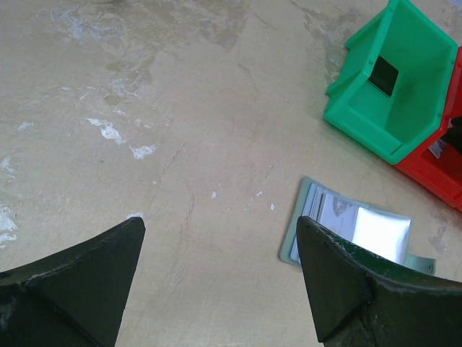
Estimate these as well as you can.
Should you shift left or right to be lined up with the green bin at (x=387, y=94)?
Right
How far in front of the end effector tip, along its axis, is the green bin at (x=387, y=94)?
~0.289 m
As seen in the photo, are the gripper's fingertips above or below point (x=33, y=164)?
Below
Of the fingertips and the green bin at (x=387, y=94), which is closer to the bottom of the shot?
The fingertips
